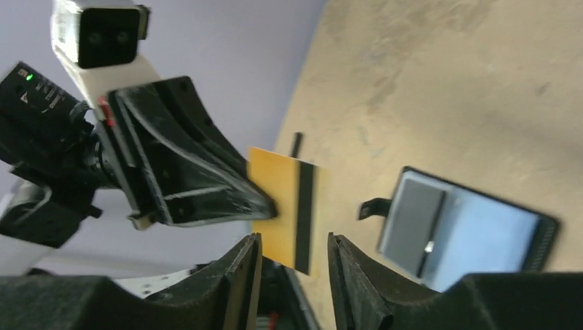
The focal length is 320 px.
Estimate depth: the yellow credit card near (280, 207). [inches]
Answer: Around 7.8 inches
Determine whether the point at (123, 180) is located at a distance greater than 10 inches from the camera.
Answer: No
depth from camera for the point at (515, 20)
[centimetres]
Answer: Around 26.4 centimetres
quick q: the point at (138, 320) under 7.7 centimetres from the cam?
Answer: Yes
